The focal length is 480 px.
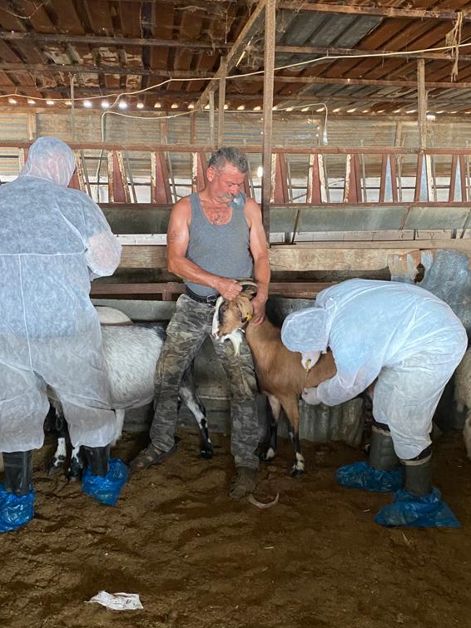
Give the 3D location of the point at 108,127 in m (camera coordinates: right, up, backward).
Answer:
(-3.45, 5.10, -12.97)

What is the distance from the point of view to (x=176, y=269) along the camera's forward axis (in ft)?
12.2

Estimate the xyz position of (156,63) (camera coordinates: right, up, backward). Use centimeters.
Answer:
(-148, 467, -877)

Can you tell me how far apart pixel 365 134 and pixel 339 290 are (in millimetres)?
12112

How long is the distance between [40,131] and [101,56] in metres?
5.30

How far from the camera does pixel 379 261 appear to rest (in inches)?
177

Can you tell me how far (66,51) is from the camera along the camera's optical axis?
804cm

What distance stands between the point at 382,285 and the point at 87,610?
2.58 meters

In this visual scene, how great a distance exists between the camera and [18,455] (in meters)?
3.33

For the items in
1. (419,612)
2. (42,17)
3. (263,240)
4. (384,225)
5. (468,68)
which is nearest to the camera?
(419,612)

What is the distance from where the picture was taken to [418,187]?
8409 mm

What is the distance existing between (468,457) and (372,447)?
103cm

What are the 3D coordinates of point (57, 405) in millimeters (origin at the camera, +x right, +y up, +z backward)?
(-1430, -732, -3970)

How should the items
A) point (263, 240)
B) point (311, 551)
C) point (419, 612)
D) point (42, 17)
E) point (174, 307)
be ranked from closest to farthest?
point (419, 612) < point (311, 551) < point (263, 240) < point (174, 307) < point (42, 17)

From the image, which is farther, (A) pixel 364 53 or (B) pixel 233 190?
(A) pixel 364 53

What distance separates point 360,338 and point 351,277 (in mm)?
1846

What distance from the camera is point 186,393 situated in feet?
14.1

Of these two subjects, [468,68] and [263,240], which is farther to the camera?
[468,68]

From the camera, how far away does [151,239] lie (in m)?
11.1

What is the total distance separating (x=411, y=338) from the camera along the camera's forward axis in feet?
10.2

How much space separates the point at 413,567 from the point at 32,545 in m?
2.33

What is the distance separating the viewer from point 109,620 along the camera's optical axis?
254 centimetres
